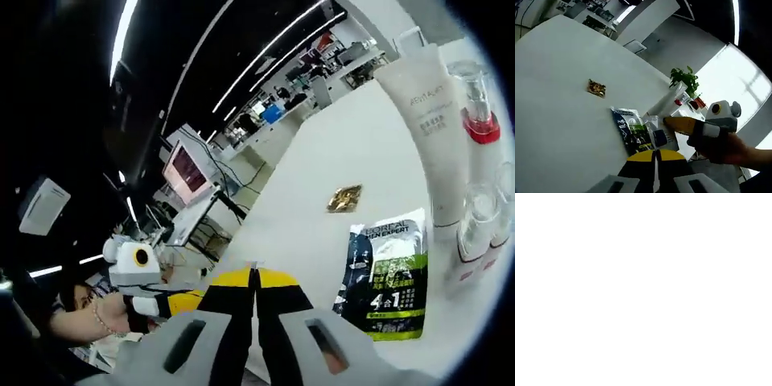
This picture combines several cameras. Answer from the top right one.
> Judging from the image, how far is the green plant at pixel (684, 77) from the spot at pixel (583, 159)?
Approx. 44.1 inches.
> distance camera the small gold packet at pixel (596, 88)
Approx. 12.7 inches.
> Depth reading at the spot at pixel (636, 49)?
Approx. 56.6 inches.
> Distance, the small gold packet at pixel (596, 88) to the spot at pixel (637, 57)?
Approx. 37.9 inches.
